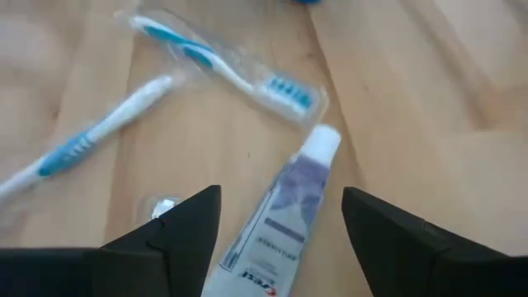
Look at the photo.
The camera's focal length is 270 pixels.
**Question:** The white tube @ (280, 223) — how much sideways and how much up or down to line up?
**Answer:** 0.1 inches to the left, 0.7 inches down

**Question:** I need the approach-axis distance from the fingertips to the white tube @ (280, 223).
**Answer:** 0.2 inches

